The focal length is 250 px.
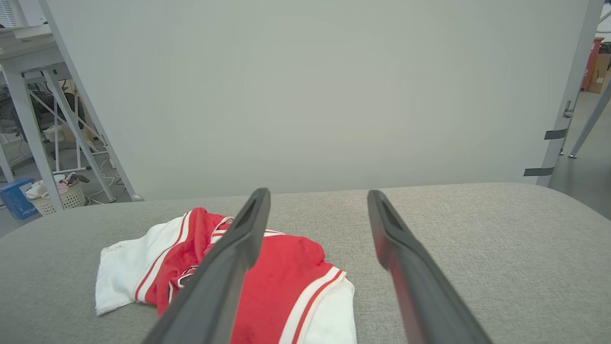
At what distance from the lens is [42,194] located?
121.3cm

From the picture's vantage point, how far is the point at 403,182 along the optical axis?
63.3cm

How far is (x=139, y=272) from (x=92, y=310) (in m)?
0.058

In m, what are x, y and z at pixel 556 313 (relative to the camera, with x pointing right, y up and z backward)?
(0.222, -0.125, -0.200)

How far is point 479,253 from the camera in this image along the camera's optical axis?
0.272 meters

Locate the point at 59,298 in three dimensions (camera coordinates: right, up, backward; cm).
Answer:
(-29.8, -15.3, -28.6)

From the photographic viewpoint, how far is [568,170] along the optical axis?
3.670 feet

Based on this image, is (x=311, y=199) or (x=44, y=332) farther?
(x=311, y=199)

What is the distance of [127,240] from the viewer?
370mm

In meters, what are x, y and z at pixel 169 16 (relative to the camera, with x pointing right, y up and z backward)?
(-0.306, 0.352, -0.550)

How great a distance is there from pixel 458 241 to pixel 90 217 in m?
0.638

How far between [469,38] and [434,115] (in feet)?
0.522

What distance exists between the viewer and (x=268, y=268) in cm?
22.5

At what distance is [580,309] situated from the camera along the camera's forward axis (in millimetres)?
200

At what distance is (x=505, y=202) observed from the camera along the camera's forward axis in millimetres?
360

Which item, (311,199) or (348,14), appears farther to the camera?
(348,14)

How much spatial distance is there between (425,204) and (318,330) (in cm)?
27.3

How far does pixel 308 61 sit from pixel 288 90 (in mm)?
78

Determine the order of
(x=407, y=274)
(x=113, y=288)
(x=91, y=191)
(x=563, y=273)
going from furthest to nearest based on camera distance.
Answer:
(x=91, y=191) → (x=113, y=288) → (x=563, y=273) → (x=407, y=274)

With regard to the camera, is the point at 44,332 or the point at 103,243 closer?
the point at 44,332

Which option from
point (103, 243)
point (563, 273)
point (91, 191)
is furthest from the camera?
point (91, 191)

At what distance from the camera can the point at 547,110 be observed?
50.0 centimetres

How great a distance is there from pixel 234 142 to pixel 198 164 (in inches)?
5.74
